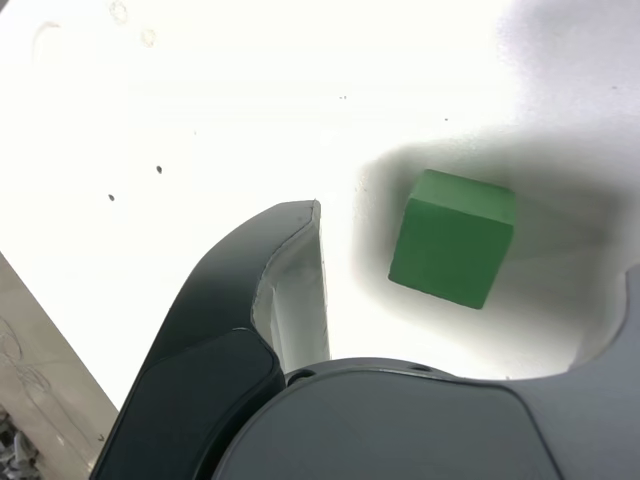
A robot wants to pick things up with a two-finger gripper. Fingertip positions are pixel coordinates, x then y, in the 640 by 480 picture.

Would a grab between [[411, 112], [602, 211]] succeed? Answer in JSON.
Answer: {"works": false, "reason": "slips"}

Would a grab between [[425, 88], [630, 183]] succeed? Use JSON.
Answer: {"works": false, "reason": "misses"}

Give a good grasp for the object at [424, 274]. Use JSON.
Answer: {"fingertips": [[388, 206], [527, 245]]}

